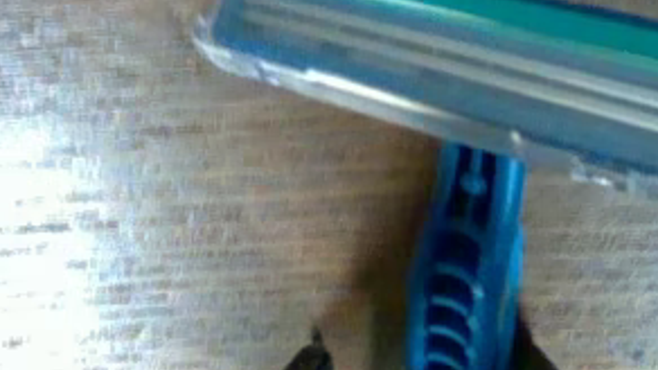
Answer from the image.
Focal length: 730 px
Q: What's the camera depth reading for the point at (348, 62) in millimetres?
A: about 61 mm
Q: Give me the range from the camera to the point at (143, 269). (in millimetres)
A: about 95 mm
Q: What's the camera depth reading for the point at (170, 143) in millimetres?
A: about 83 mm
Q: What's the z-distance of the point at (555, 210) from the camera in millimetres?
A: about 81 mm
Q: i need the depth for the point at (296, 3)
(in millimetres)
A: about 63 mm
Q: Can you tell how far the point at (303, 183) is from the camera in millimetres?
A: about 84 mm
